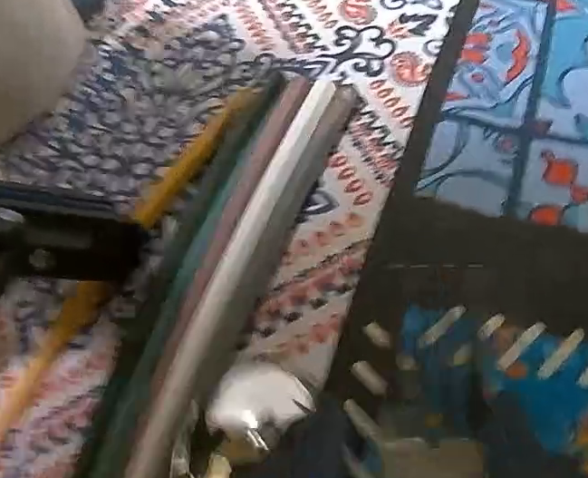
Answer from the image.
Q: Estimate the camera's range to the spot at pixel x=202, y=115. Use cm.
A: 18.8 centimeters.
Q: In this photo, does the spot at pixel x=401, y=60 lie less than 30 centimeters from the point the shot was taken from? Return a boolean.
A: True
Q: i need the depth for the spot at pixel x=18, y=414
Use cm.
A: 15.1 centimeters.
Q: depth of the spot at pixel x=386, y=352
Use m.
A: 0.133 meters.
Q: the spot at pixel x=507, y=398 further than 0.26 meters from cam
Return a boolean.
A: False
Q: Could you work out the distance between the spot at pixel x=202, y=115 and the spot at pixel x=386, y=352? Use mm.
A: 104 millimeters.
